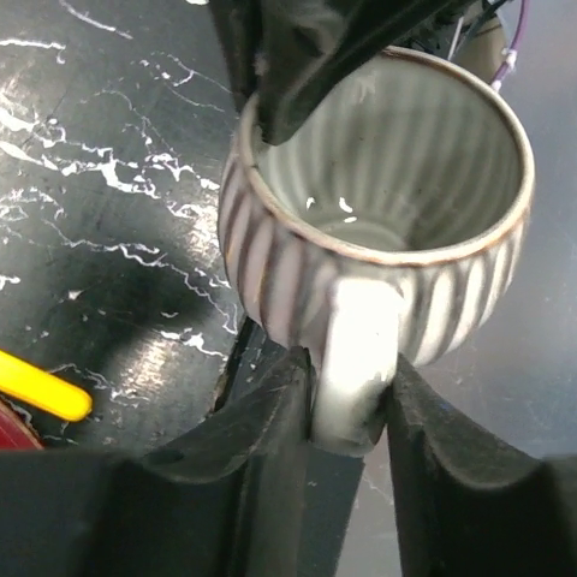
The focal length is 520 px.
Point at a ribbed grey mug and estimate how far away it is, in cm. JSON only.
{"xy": [376, 209], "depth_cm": 20.2}
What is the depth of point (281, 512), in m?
0.09
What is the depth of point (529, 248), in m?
0.50
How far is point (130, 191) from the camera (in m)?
0.31
